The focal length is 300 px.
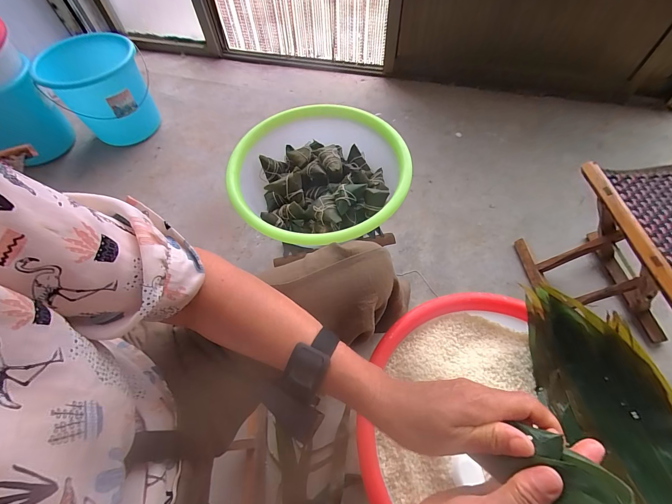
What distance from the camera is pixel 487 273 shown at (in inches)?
35.24

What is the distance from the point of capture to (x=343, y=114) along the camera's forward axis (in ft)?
2.262

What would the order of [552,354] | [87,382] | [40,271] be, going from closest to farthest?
[40,271]
[87,382]
[552,354]

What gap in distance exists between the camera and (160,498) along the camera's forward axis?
277 mm

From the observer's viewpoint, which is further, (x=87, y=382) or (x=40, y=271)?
(x=87, y=382)

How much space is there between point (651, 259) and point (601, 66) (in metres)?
1.237

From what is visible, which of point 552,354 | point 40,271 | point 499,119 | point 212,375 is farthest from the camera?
point 499,119

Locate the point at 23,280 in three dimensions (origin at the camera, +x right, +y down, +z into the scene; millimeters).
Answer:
(-192, 17, 186)

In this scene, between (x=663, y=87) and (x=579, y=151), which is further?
(x=663, y=87)

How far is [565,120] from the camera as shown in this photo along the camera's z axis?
1260 mm

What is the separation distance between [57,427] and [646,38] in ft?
6.543

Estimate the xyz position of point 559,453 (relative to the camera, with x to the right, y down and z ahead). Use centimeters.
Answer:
(15.9, 14.3, 21.5)

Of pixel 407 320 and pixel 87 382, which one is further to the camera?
pixel 407 320

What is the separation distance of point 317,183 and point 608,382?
59.5cm

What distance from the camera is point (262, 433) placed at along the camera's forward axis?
2.249 ft

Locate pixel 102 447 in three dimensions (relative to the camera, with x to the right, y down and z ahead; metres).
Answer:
(-0.169, 0.141, 0.219)

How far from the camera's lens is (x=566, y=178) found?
1097mm

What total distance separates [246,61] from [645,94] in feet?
6.138

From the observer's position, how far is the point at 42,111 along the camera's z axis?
3.801 ft

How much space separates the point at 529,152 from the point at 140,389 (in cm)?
139.5

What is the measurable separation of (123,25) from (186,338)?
2220 mm

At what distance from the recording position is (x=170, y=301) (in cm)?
27.0

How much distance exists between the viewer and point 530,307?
454 mm
